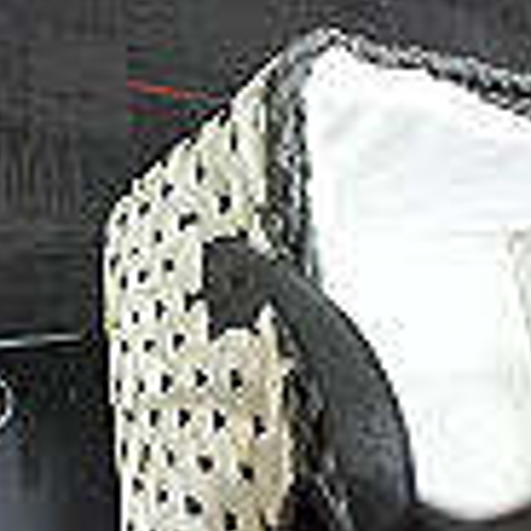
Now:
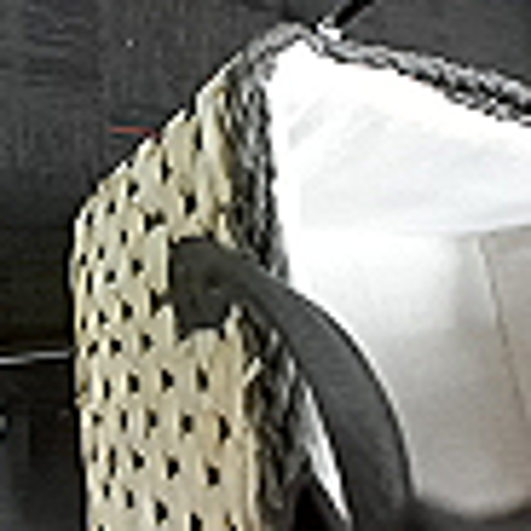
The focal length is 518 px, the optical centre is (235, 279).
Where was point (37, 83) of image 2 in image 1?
[51, 31]
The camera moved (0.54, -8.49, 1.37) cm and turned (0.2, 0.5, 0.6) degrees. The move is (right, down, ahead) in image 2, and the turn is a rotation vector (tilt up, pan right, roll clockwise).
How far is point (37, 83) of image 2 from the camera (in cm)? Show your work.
Match in image 1: (51, 31)
Lens distortion: small
Corrected for the turn = (51, 31) rotated by (-0.2, -0.5, -0.6) degrees = (44, 34)
Parallax in y = 34 - 83 = -49 px
Pixels from centre = 34 - 279 = -245 px
Depth = (focal length * move down - pixels from centre * move ahead) / parallax = (518 * (-8.49) - (-245) * 1.37) / (-49) = (-4397.82 - (-335.65)) / (-49) = -4062.17 / (-49) = 82.9 cm
